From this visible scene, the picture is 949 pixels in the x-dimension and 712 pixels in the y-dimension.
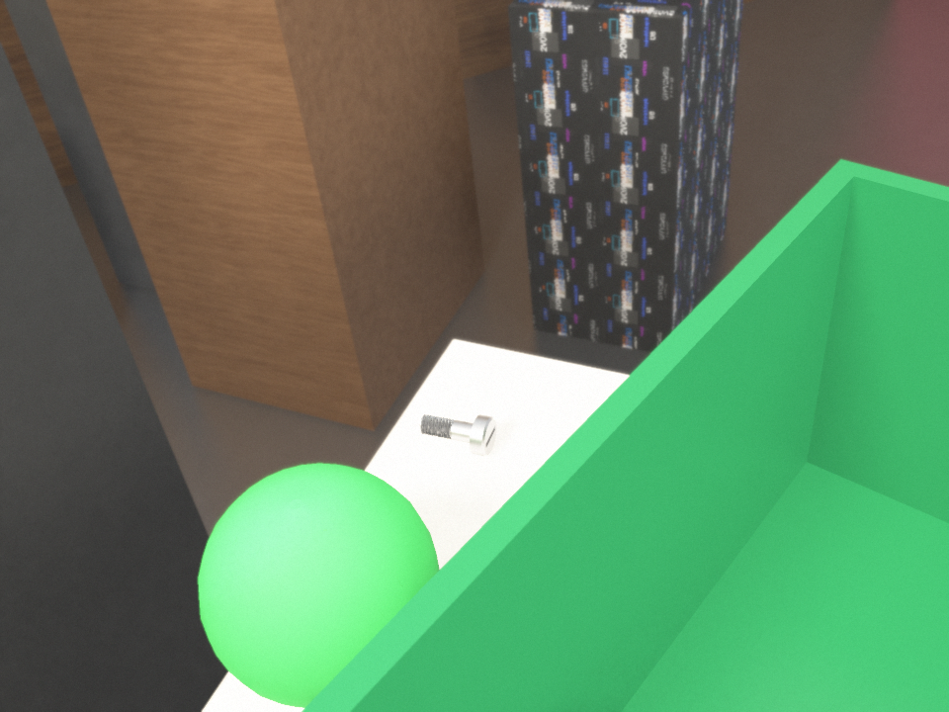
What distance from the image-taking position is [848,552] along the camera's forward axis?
328mm

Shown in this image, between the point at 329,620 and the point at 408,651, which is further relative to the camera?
the point at 329,620

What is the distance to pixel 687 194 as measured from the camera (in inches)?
64.96

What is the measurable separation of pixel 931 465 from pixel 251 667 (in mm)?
220

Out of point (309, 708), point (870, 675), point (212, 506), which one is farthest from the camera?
point (212, 506)

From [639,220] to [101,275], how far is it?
121.2 centimetres

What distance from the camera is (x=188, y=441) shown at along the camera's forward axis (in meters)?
1.757

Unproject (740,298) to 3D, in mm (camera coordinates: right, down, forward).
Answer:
(66, -14, 249)

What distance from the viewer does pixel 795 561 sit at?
1.075 ft

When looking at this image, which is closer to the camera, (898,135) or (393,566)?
(393,566)

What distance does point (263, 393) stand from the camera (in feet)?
5.861

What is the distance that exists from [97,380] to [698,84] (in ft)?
4.057

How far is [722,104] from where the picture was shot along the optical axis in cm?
177.5

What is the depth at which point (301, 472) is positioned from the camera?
0.291 meters

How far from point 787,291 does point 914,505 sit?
11.2 centimetres

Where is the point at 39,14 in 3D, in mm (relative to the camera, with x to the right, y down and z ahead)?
(-755, -592, 1743)

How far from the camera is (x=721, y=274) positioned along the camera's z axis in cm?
196.7
